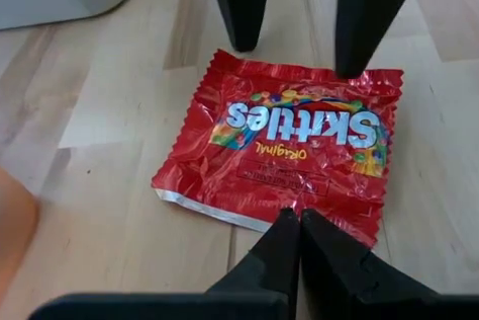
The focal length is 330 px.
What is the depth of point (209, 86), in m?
0.14
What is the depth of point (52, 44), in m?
0.18
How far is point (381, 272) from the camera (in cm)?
6.5
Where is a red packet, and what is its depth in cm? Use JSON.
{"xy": [282, 145], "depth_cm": 11.7}
